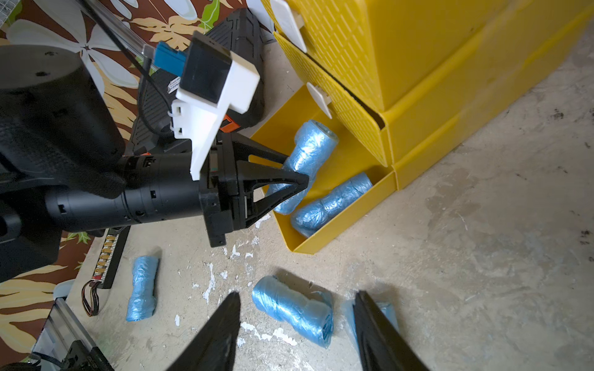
How far off is point [406, 61] from whoever took this picture? Use cm. Format: JSON
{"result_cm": 10.7}

How much distance separates the camera from the blue roll at [316, 141]? Use cm. Format: JSON
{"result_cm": 20.2}

Does this frame include the open drawer? Format: JSON
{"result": true}

What distance separates point [329, 243] from the camera? Use cm. Format: JSON
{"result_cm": 27.9}

